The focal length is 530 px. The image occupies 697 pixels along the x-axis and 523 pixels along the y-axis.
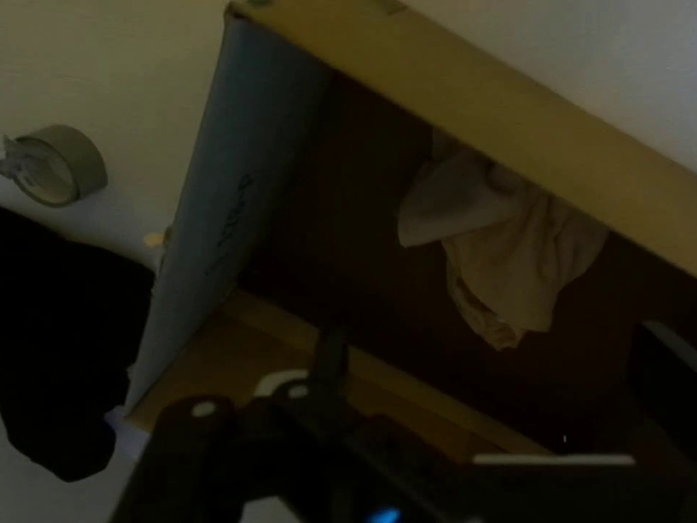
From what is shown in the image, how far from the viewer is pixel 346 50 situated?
0.284 m

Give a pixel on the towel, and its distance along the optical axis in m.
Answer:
(507, 246), 0.533 m

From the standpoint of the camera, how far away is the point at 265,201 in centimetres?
53.5

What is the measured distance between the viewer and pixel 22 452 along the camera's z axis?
0.873 m

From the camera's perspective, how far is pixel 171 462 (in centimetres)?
9.5

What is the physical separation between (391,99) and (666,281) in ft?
1.346

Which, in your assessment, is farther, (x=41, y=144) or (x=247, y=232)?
(x=41, y=144)

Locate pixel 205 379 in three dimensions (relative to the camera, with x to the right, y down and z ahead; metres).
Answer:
(-0.136, 0.113, 0.523)

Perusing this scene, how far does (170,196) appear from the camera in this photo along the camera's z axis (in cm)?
67.8

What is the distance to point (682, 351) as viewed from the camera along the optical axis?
0.128m

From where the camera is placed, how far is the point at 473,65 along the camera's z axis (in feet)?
1.327

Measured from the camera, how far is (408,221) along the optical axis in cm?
55.3

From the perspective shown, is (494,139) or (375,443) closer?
(375,443)

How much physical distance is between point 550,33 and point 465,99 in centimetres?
21.7

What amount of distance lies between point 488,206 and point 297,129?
0.647 ft

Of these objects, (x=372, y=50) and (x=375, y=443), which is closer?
(x=375, y=443)

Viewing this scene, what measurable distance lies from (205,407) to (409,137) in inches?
18.01

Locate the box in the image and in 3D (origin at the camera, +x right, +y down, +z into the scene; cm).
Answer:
(539, 134), at (11.9, -7.9, 32.3)

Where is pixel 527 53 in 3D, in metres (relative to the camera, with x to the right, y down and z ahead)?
(0.163, -0.190, 0.475)
